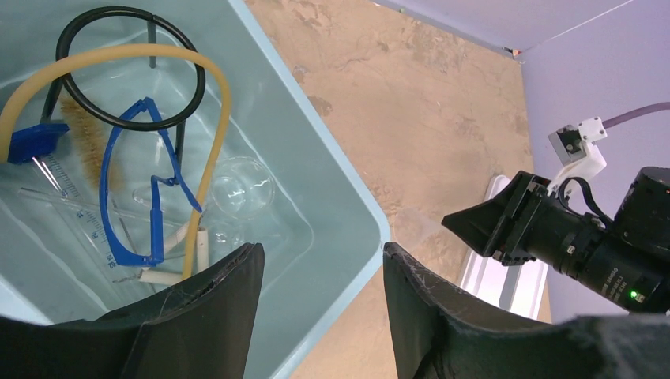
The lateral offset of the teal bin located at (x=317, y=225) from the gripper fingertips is 1.6 centimeters to the left.
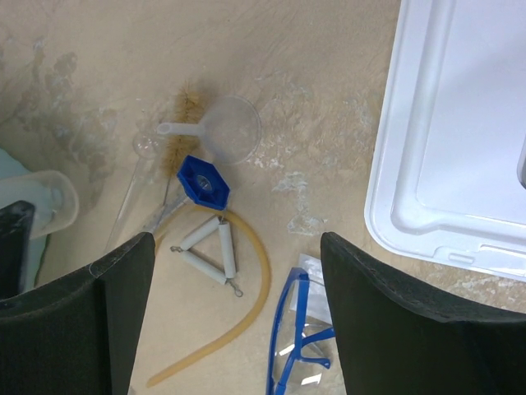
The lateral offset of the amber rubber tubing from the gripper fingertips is 1.7 centimeters to the left.
